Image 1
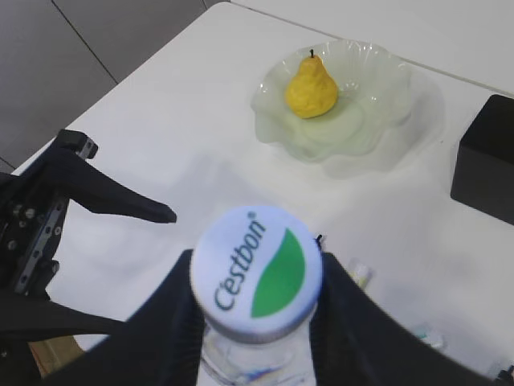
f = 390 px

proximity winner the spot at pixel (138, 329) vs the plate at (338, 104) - the spot at pixel (138, 329)
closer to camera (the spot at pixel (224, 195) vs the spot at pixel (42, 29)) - the spot at pixel (224, 195)
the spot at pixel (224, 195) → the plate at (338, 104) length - 220 millimeters
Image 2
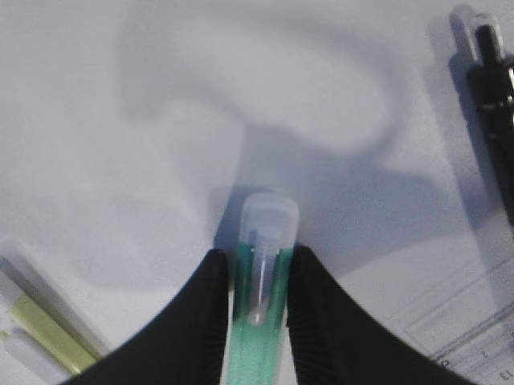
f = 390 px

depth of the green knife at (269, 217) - 106 millimeters
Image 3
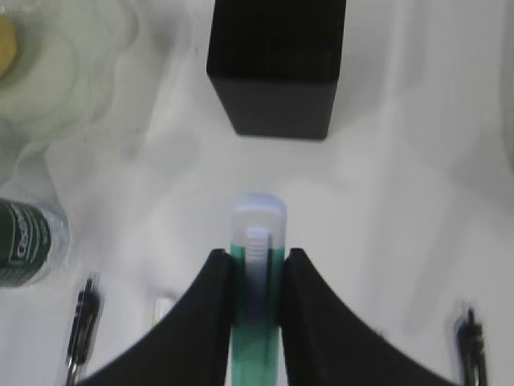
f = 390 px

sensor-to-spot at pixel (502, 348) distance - 271 millimeters
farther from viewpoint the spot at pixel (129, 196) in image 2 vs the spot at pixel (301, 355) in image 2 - the spot at pixel (129, 196) in image 2
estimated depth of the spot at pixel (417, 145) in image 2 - 104 millimeters
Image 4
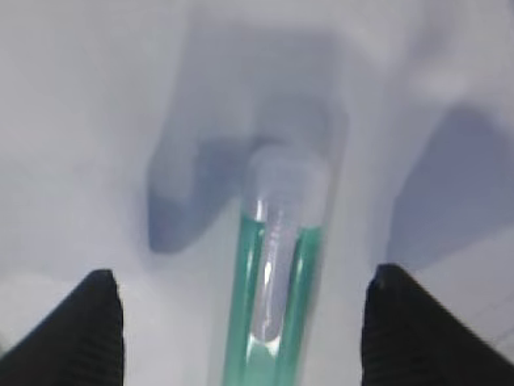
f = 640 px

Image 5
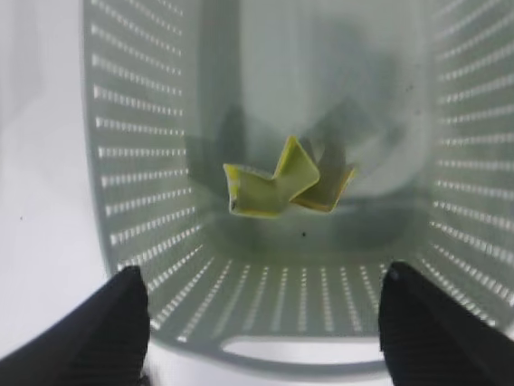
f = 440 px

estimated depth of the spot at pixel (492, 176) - 171 millimeters
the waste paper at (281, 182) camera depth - 205 millimeters
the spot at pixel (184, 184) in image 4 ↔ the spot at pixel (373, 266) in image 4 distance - 42 millimeters
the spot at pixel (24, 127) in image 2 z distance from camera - 114 millimeters
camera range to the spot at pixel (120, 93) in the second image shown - 107 millimeters
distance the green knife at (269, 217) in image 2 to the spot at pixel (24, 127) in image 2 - 74 millimeters
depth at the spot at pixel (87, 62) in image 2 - 105 millimeters
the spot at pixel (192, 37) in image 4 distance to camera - 118 millimeters
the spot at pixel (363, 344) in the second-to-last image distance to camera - 119 millimeters
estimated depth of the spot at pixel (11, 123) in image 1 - 1202 millimeters
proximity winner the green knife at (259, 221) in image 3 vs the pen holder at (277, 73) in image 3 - the green knife
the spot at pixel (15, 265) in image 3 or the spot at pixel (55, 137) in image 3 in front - the spot at pixel (15, 265) in image 3
